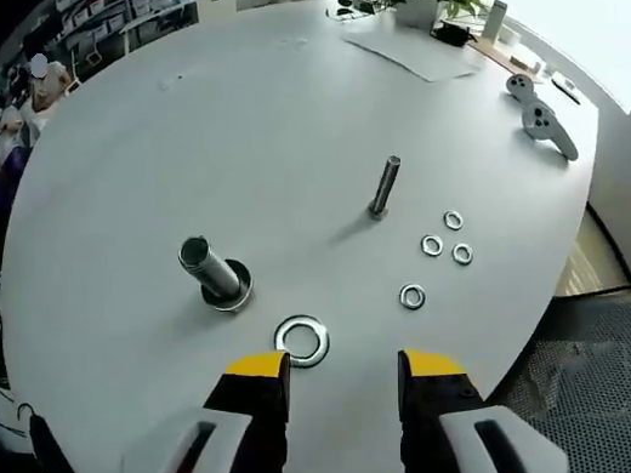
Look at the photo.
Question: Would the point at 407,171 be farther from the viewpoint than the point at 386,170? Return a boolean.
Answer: True

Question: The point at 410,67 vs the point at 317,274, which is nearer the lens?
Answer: Going with the point at 317,274.

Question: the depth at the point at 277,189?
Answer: 22.0 cm, roughly.

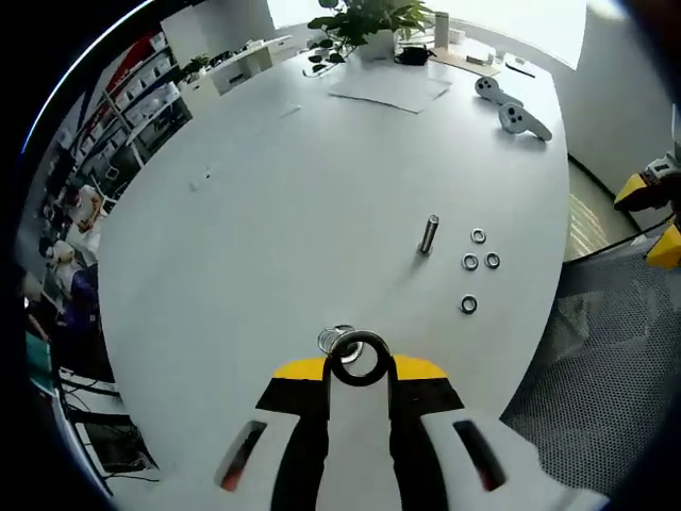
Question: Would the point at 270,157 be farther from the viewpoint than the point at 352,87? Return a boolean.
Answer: False

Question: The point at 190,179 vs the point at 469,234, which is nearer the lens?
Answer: Going with the point at 469,234.

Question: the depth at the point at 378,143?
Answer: 32.7 cm, roughly.

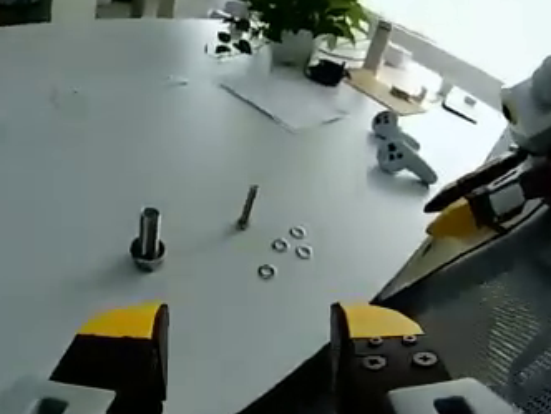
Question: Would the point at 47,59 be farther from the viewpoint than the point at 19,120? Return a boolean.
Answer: True

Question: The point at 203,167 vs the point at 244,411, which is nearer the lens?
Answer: Going with the point at 244,411.

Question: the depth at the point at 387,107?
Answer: 98.8 cm, roughly.

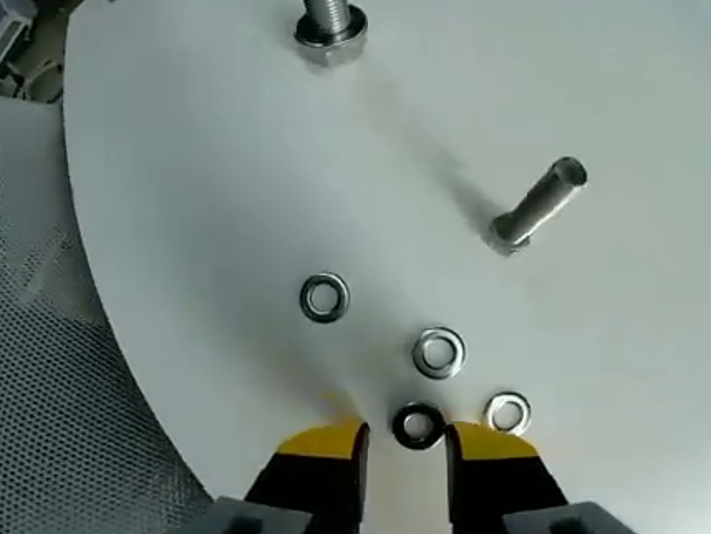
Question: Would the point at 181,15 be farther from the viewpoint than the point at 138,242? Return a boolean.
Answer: True

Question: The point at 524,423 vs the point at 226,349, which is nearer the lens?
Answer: Going with the point at 524,423.

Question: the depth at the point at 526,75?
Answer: 14.2 cm, roughly.

